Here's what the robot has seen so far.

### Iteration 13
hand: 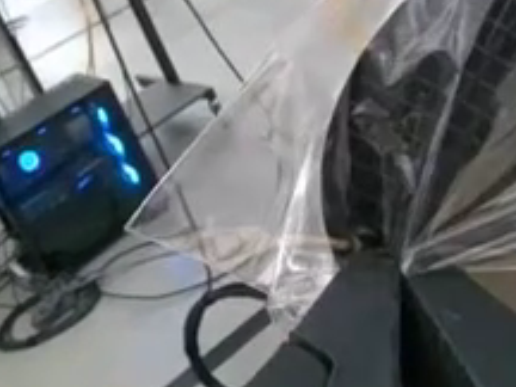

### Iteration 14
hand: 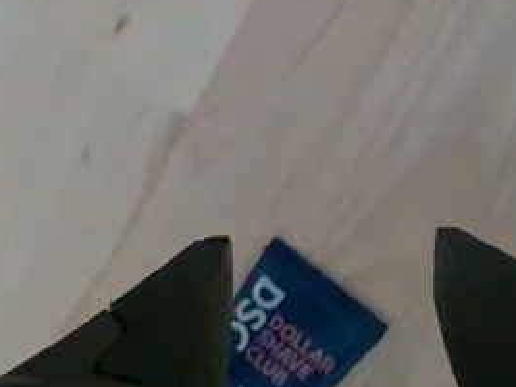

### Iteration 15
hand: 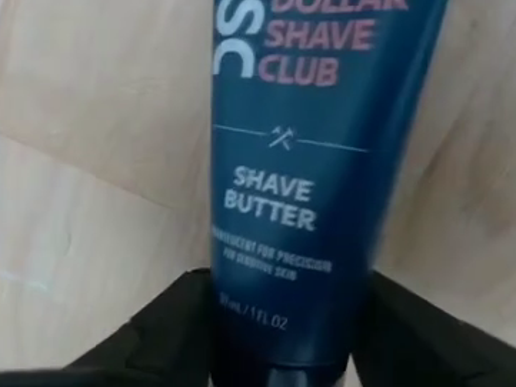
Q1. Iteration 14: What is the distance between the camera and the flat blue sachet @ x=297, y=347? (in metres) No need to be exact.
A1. 0.2 metres

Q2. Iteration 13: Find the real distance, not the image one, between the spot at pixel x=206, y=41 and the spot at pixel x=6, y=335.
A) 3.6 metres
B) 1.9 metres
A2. B

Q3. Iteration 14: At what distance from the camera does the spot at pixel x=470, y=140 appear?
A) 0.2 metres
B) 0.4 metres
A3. A

